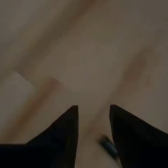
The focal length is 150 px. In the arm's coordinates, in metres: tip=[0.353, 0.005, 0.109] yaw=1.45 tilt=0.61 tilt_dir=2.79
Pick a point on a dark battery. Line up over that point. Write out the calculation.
Dark battery: at (108, 145)
Spot straight below the gripper: (76, 117)
Error right in the image ≈ 0.046 m
Error up in the image ≈ -0.039 m
Image right, in the arm's axes = (cos(yaw), sin(yaw)) = (cos(1.45), sin(1.45)) = (0.121, 0.993)
Image up, in the arm's axes = (-sin(yaw), cos(yaw)) = (-0.993, 0.121)
Move = error right * image right + error up * image up = 0.046 * (0.121, 0.993) + (-0.039) * (-0.993, 0.121) = (0.044, 0.041) m
Target = tip + move = (0.353, 0.005) + (0.044, 0.041) = (0.397, 0.046) m
Distance to move = sqrt(0.044^2 + 0.041^2) = 0.060 m
Lined up already (within 0.02 m)? 0.060 >= 0.02, so no
